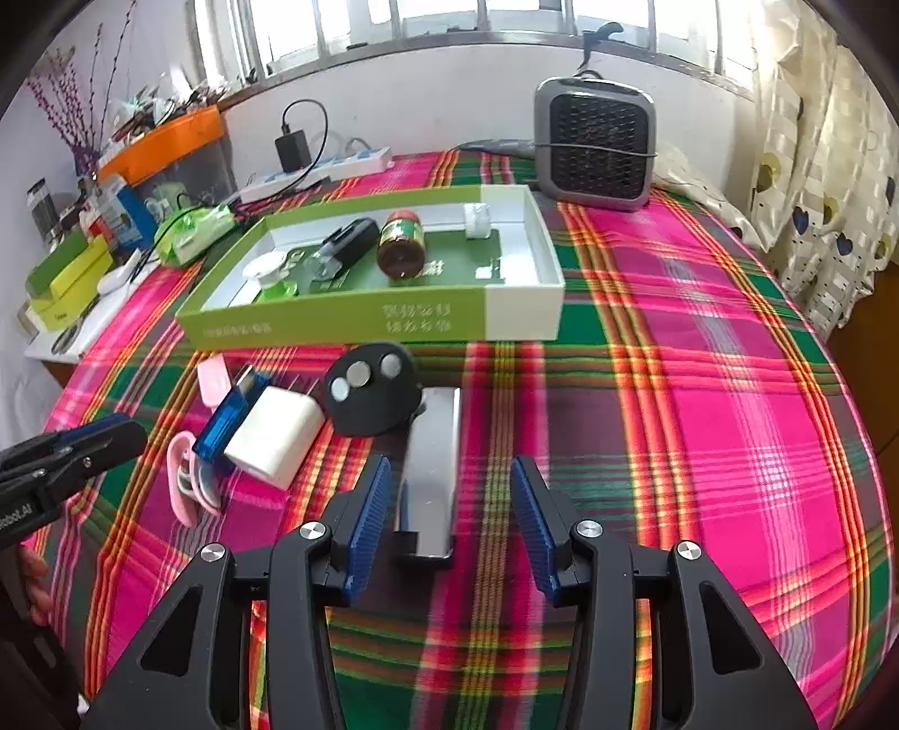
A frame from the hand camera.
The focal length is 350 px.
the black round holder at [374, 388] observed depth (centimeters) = 14.6
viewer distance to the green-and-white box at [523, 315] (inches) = 6.5
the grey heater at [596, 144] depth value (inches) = 9.4
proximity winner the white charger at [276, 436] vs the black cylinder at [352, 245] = white charger
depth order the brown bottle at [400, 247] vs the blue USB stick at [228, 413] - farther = brown bottle
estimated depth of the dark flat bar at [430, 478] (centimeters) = 12.6
